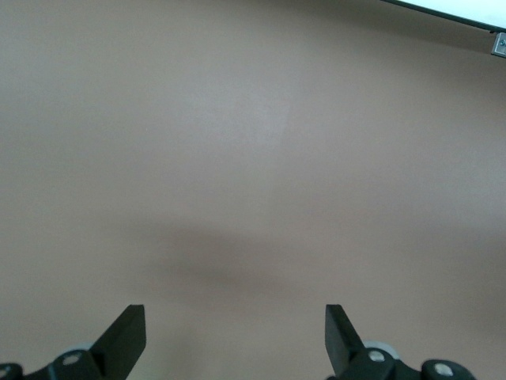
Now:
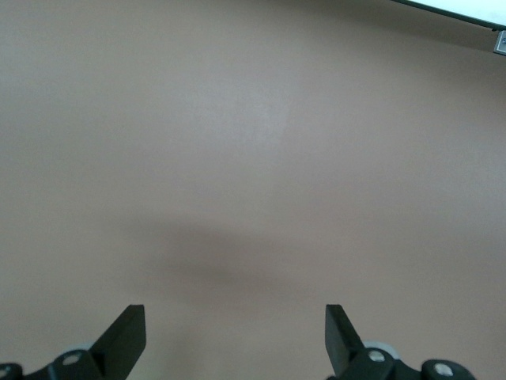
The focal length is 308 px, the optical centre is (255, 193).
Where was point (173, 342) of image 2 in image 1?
[173, 342]
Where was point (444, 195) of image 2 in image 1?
[443, 196]
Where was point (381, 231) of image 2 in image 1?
[380, 232]
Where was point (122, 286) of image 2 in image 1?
[122, 287]
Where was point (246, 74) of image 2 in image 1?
[245, 76]
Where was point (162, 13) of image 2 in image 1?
[162, 14]
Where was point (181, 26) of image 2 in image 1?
[181, 28]
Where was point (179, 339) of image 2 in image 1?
[179, 339]
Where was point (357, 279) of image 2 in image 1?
[356, 279]
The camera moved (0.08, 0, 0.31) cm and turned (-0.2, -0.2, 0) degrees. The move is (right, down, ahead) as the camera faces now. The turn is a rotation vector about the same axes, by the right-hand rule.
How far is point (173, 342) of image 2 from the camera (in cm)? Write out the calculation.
Match in image 1: (173, 342)
Lens distortion: small
Without the rotation = (173, 342) rotated by (0.2, 0.2, 0) degrees = (174, 341)
Shift in x = 174 − 173 = 1 px, too small to triangulate
Depth ≈ 65.6 cm
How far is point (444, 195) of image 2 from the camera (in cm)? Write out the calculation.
Match in image 1: (443, 196)
Lens distortion: small
Without the rotation = (443, 196) rotated by (0.2, 0.2, 0) degrees = (444, 195)
Shift in x = 444 − 444 = 0 px, too small to triangulate
Depth ≈ 64.5 cm
